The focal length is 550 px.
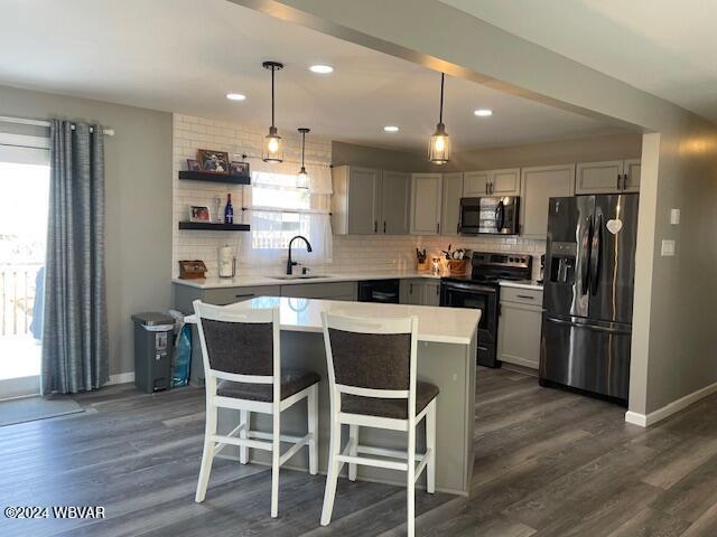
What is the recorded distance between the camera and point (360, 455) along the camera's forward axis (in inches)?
118

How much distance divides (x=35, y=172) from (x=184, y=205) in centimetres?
121

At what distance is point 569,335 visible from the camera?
477 cm

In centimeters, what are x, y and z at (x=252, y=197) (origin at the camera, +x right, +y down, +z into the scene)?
(-107, -72, 554)

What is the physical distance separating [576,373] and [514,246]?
1810 mm

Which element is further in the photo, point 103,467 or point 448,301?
point 448,301

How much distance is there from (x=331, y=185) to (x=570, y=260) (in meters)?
2.67

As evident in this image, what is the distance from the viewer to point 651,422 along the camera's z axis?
4129 mm

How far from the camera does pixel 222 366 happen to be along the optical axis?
268 centimetres

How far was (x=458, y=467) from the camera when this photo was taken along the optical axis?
114 inches

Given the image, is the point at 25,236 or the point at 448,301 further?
the point at 448,301

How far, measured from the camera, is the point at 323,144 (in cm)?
605

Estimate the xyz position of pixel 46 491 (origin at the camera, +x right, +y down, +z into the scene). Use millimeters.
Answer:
(-1609, 1153, 2840)

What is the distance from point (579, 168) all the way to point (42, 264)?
4841 mm

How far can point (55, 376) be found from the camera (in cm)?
440

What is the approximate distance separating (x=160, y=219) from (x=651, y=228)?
4.03 metres

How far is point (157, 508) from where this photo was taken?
2.70 metres

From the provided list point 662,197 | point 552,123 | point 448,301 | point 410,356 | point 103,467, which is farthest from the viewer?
point 448,301

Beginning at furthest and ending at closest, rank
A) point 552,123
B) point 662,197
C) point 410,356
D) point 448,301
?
point 448,301, point 552,123, point 662,197, point 410,356

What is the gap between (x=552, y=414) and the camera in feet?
14.0

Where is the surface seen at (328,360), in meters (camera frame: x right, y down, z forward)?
(-0.14, 0.43, 2.57)

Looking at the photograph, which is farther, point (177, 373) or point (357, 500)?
point (177, 373)

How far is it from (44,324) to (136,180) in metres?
1.40
